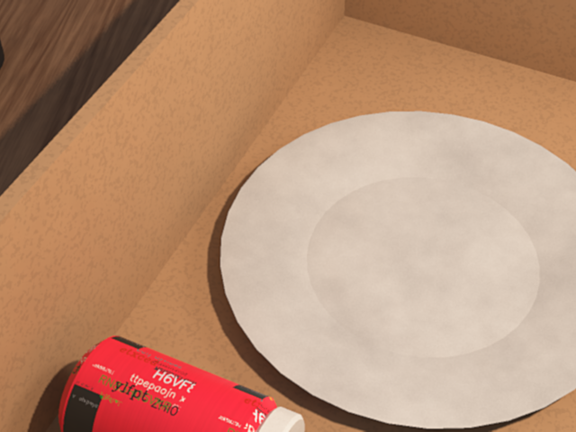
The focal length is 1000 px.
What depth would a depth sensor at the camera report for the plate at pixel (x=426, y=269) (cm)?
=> 66.4 cm
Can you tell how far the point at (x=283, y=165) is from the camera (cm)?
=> 71.5 cm
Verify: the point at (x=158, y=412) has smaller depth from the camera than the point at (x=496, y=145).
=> yes
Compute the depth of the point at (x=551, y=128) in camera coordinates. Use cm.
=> 76.1 cm
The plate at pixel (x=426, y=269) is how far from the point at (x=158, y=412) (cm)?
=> 22.2 cm
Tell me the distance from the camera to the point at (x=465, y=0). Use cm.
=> 79.0 cm
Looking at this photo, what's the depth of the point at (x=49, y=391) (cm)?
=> 57.9 cm
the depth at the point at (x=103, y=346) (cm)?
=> 55.2 cm
